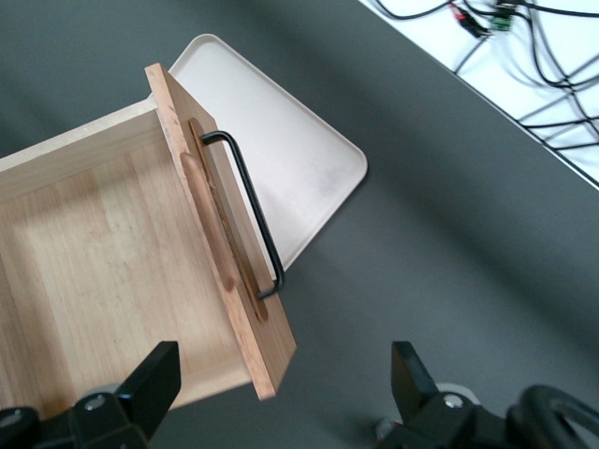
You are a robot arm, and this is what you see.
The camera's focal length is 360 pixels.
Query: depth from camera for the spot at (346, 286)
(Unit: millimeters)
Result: 584 millimeters.
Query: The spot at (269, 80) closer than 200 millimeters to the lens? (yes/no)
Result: No
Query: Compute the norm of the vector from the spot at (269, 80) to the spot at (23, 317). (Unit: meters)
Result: Straight line: 0.47 meters.
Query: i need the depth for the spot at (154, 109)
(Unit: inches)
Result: Roughly 14 inches from the viewpoint.
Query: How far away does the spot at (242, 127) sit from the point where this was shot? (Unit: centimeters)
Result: That's 61 centimeters.
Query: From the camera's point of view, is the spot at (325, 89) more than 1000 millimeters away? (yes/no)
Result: No
